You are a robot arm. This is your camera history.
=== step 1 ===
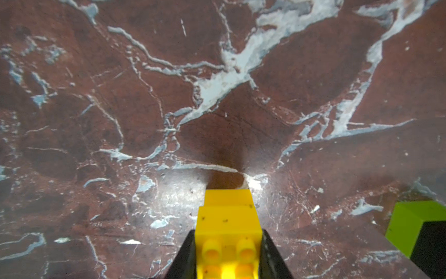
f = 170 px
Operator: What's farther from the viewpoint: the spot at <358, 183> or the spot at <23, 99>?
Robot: The spot at <358, 183>
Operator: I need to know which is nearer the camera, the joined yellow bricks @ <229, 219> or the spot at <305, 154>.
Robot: The joined yellow bricks @ <229, 219>
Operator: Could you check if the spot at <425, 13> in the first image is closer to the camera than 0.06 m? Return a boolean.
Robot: False
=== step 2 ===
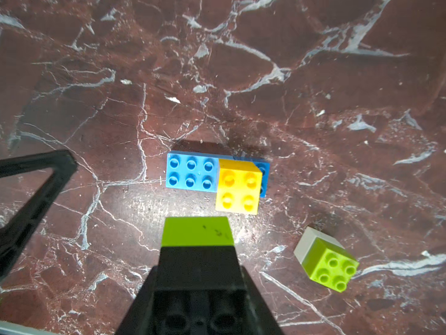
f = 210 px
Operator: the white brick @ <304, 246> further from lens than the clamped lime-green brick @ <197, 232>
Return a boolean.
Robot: True
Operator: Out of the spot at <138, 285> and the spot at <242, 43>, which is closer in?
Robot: The spot at <242, 43>
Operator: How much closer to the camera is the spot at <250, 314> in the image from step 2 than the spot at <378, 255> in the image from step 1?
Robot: 0.073 m
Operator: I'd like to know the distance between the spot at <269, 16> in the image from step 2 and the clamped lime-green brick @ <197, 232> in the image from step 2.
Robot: 0.188 m
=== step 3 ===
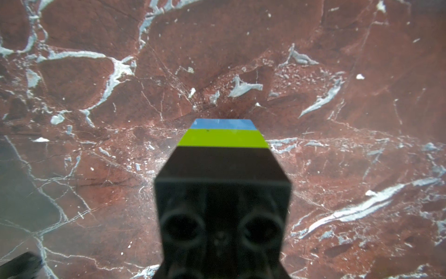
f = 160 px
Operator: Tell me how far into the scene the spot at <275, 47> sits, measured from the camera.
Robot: 0.110 m
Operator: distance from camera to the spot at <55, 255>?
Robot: 0.184 m
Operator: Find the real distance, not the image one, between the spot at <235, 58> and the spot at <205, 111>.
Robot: 0.042 m
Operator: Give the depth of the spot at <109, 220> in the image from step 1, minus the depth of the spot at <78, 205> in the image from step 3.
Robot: -0.032 m
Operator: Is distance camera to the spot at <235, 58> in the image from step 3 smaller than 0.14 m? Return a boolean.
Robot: True
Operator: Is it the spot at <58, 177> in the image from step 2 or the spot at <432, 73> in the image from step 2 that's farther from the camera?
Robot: The spot at <432, 73> in the image from step 2
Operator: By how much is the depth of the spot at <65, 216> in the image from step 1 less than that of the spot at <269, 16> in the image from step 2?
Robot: 0.061 m
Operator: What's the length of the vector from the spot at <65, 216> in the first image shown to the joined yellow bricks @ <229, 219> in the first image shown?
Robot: 0.123 m
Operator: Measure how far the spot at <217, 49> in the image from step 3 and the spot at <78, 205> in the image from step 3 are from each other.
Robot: 0.194 m
